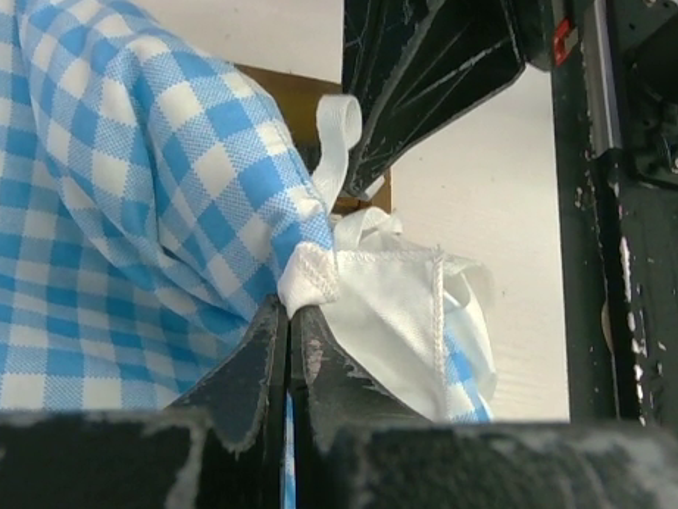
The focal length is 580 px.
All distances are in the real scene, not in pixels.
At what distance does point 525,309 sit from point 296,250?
0.284 meters

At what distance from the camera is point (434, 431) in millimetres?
34

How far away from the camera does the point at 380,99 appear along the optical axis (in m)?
0.197

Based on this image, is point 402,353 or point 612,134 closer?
point 402,353

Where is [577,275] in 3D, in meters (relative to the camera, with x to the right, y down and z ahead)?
(0.171, 0.015, 0.426)

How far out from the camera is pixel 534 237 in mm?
407

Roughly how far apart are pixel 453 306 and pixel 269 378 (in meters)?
0.119

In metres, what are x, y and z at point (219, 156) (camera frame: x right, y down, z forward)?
(-0.031, -0.025, 0.144)

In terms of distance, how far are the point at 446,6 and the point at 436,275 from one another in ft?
0.292

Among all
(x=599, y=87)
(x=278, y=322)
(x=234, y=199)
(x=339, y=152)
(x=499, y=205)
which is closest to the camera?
(x=278, y=322)

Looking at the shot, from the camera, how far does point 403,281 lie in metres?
0.170

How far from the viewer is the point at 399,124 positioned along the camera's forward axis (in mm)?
217

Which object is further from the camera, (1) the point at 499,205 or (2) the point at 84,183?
(1) the point at 499,205

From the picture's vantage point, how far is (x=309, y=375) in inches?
3.62

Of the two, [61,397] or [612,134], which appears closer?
[61,397]

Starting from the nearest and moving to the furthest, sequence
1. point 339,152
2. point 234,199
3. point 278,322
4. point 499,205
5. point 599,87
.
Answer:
point 278,322
point 234,199
point 339,152
point 499,205
point 599,87

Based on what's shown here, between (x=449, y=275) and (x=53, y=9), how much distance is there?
15.3 centimetres

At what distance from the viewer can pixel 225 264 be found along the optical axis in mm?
154

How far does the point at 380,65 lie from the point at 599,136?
34.3 cm

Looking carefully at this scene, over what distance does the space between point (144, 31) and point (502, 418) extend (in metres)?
0.294

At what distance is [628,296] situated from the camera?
40.9cm

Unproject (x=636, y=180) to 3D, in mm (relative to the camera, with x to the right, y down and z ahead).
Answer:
(225, -57, 448)

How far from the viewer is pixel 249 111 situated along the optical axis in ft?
0.490
